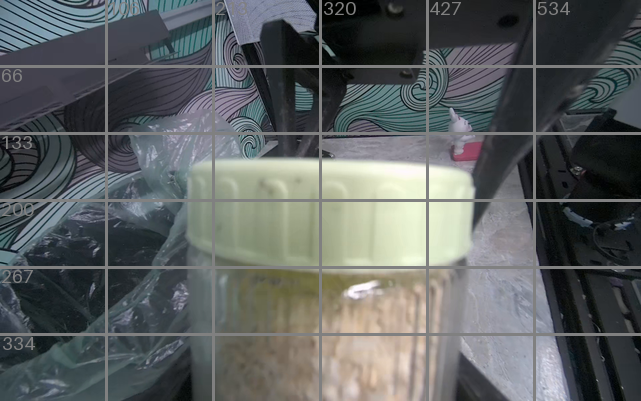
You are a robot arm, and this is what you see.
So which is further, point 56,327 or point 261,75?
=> point 261,75
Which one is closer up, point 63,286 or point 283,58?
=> point 283,58
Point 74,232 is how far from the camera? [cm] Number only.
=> 24.9
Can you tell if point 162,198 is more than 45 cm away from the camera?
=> No
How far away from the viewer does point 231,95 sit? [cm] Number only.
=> 68.6
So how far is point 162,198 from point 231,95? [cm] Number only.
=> 51.6
